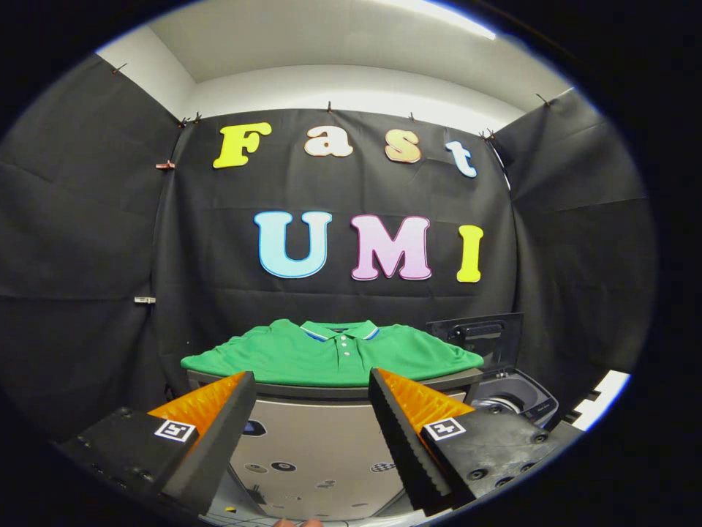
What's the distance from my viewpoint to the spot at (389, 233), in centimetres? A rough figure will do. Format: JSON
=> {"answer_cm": 101}
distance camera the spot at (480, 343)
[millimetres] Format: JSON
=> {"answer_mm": 575}
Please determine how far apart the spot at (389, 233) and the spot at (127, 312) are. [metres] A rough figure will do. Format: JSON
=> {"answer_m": 1.14}
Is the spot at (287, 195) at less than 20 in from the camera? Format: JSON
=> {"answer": false}
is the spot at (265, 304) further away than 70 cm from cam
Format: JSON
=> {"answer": true}
